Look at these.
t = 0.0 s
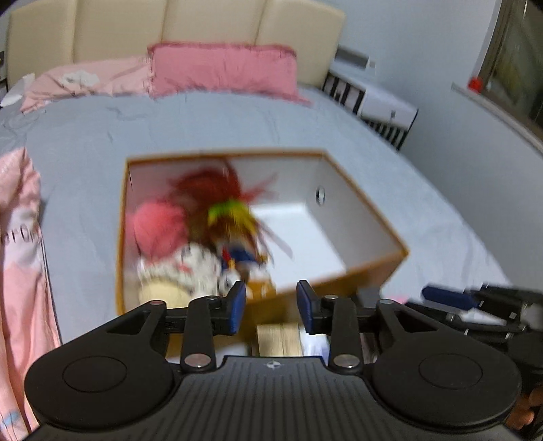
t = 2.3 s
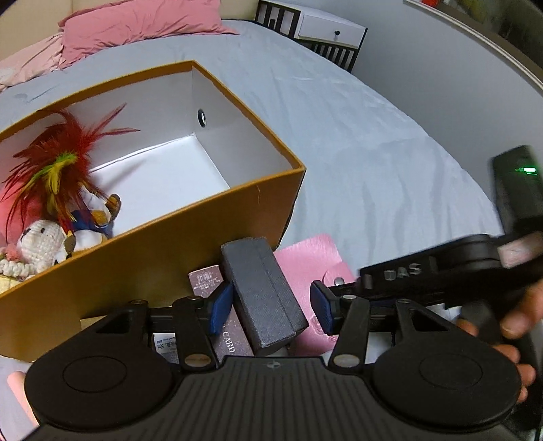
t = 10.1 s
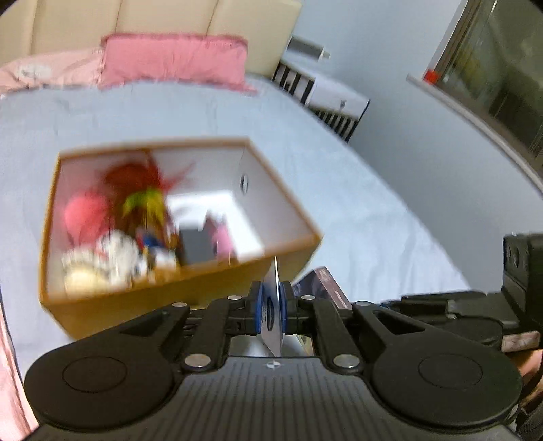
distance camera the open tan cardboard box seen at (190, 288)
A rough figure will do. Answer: ~23 centimetres.
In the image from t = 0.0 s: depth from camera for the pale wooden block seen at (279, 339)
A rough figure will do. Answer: ~23 centimetres.
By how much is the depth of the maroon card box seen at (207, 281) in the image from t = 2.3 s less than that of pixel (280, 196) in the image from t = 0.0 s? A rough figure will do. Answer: 26 centimetres.
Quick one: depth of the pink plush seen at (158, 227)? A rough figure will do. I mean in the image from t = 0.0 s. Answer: ~29 centimetres.
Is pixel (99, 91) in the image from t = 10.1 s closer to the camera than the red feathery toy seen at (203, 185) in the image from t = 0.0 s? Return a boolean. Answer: False
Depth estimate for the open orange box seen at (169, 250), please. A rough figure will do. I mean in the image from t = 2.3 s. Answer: ~14 centimetres.
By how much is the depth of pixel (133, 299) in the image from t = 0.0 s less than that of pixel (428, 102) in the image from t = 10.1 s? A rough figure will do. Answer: 96 centimetres.
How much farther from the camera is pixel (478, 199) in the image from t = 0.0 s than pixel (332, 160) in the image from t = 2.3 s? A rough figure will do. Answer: 72 centimetres.
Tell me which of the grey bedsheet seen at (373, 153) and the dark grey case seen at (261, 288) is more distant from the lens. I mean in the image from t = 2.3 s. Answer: The grey bedsheet.
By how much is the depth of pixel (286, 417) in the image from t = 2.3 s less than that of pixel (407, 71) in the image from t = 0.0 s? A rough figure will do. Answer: 130 centimetres.
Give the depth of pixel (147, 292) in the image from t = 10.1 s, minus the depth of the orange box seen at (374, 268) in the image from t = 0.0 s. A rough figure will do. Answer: -5 centimetres.
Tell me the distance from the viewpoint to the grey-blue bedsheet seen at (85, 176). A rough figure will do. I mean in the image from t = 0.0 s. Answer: ~40 centimetres.
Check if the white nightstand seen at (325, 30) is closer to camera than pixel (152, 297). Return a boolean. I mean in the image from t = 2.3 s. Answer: False
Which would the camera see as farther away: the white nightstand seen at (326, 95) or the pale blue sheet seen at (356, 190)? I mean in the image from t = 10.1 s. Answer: The white nightstand.
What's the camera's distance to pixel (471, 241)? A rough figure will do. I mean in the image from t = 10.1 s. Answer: ~110 centimetres.
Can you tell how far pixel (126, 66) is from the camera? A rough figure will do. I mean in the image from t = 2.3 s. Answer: ~49 centimetres.
